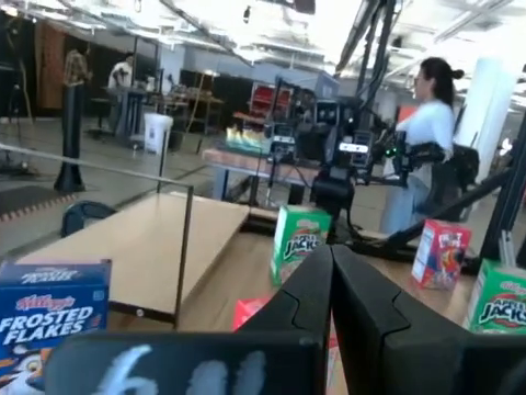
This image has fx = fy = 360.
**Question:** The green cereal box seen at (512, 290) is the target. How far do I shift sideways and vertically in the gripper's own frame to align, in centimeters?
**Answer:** 25.4 cm right / 20.2 cm down.

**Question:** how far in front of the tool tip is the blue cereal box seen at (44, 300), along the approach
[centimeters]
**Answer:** Approx. 10.3 cm.

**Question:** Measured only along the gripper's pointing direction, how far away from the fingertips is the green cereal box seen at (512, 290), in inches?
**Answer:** Approx. 11.1 in.

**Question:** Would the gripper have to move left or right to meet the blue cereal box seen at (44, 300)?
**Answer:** Left.

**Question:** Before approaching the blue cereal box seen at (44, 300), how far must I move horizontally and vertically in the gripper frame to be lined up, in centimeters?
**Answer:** 18.5 cm left / 8.9 cm down.

